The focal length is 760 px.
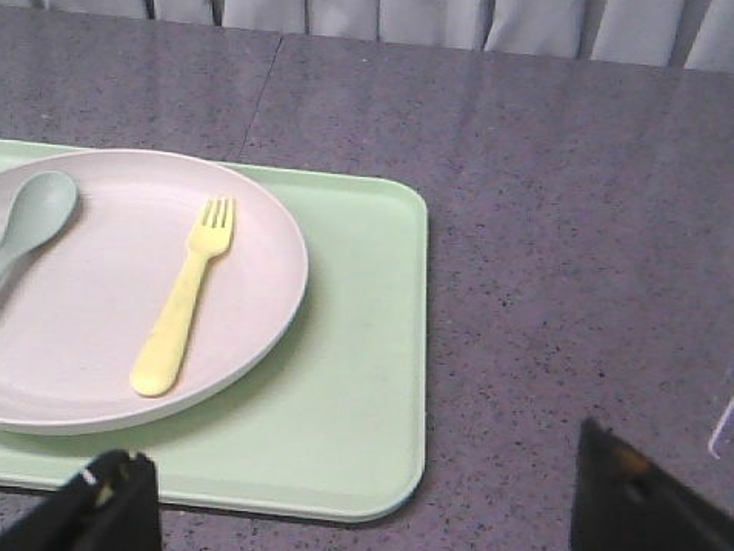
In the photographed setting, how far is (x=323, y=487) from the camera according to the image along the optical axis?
0.345 meters

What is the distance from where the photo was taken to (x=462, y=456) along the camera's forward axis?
1.203ft

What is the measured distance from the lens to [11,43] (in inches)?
26.05

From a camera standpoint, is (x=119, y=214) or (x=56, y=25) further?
(x=56, y=25)

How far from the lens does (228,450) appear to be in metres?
0.356

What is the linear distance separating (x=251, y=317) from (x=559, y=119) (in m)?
0.338

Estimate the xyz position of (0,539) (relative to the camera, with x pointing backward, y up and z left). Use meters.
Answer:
(-0.085, -0.030, 0.041)

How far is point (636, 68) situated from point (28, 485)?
0.617 m

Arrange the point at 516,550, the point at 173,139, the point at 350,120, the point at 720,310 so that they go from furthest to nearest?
1. the point at 350,120
2. the point at 173,139
3. the point at 720,310
4. the point at 516,550

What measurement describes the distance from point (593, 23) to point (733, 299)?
0.341 metres

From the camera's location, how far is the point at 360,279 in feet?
1.497

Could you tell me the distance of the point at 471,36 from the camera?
2.339ft

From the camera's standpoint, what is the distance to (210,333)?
41.3cm

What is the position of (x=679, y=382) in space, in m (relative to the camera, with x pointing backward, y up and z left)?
(-0.415, -0.058, -0.168)

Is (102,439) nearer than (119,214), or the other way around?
(102,439)

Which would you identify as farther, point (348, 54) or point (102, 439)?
point (348, 54)

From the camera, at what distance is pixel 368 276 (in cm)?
45.9

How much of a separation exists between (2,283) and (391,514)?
0.254 m

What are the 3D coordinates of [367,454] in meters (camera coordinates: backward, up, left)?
(-0.361, -0.086, 0.000)

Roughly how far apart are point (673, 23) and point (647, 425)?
448 millimetres

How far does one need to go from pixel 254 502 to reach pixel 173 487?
0.039 metres

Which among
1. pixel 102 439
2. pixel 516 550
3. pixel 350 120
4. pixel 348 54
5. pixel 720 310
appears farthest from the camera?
pixel 348 54

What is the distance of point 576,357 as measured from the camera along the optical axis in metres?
0.423
